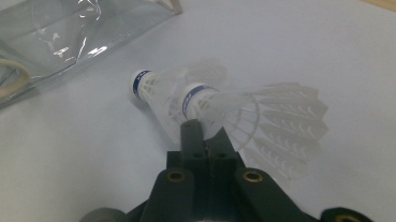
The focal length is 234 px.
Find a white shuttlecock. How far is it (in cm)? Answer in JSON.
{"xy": [252, 121], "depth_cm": 14.1}
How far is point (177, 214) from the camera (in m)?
0.056
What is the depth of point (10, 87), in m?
0.223
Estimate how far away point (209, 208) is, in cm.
8.1
